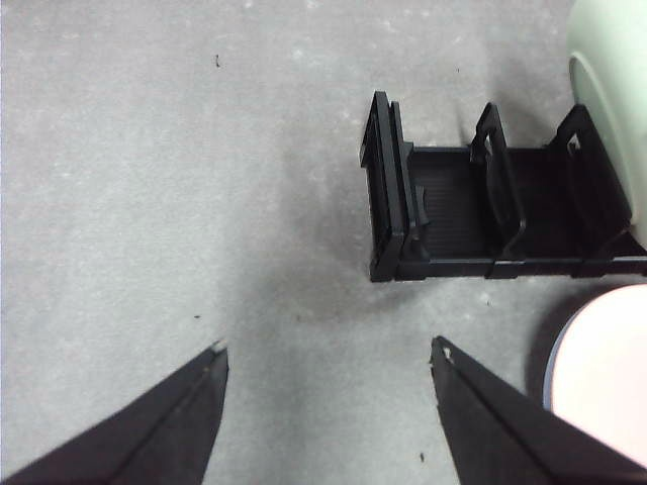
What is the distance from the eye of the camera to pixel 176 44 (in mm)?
447

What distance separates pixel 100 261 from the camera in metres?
0.345

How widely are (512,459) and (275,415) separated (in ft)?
0.821

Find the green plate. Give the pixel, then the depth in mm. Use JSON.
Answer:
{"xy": [612, 91], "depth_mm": 270}

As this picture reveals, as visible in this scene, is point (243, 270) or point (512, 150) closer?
point (243, 270)

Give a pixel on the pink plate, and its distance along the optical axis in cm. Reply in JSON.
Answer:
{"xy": [607, 375], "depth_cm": 33.2}

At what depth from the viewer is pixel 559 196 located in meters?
0.382

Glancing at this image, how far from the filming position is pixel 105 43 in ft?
1.445

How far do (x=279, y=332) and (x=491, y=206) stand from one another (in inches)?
7.32

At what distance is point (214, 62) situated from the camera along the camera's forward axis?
0.441 m

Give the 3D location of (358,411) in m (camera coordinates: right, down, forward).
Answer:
(0.018, 0.114, 0.311)

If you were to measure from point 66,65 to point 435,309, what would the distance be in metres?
0.396

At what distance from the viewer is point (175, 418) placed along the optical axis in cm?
8.9

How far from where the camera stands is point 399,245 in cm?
29.6

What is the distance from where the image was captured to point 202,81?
43.0 centimetres

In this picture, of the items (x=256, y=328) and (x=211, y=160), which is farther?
(x=211, y=160)

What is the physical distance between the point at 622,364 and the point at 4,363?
0.433 m

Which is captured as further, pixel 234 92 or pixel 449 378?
pixel 234 92

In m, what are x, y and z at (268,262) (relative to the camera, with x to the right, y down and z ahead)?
(-0.049, 0.015, 0.354)
